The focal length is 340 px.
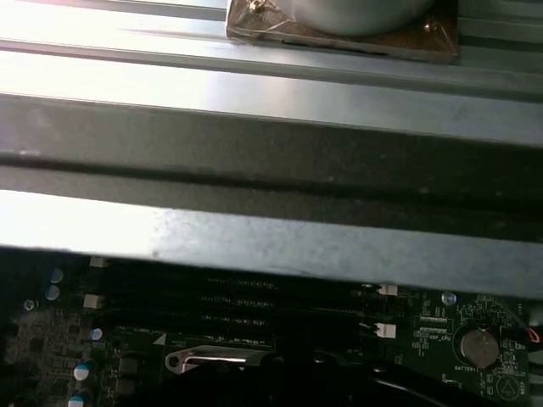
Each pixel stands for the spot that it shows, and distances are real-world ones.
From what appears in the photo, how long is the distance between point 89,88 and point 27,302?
14.1cm

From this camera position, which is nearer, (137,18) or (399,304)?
(399,304)

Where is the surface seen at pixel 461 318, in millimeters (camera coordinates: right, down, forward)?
(106, 61, 184)

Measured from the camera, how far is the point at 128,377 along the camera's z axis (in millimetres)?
172

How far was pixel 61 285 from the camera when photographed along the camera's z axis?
179 millimetres

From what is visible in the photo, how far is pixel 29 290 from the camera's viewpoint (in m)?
0.183

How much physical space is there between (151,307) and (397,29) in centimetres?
23.8

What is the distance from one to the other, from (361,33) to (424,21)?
0.047 m

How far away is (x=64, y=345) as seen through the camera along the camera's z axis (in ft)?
0.586

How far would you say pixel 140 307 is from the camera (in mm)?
181

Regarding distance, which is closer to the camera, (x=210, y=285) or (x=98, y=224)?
(x=98, y=224)

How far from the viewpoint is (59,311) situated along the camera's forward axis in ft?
0.594

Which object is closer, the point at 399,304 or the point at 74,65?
the point at 399,304

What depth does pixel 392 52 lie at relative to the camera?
0.231 metres

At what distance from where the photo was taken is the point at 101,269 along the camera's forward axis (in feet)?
0.565

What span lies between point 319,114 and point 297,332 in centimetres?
13.9

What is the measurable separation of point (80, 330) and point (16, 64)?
7.35 inches

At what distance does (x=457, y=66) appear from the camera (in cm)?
23.4

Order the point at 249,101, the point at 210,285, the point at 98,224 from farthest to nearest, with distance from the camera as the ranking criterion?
the point at 249,101, the point at 210,285, the point at 98,224

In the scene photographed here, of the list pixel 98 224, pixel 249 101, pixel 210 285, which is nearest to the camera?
pixel 98 224

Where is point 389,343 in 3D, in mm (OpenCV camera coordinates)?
(64, 74, 180)

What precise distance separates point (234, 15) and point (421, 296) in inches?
8.48

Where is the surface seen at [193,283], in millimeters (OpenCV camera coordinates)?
(-41, 42, 183)
